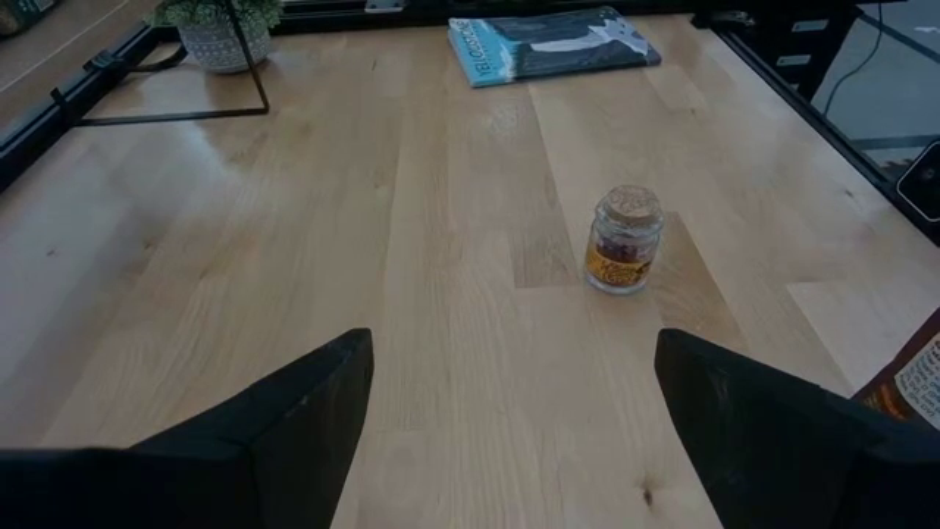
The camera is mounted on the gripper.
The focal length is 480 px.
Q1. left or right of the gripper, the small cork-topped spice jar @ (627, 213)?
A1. right

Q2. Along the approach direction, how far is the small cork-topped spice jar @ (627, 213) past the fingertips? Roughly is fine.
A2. 162mm

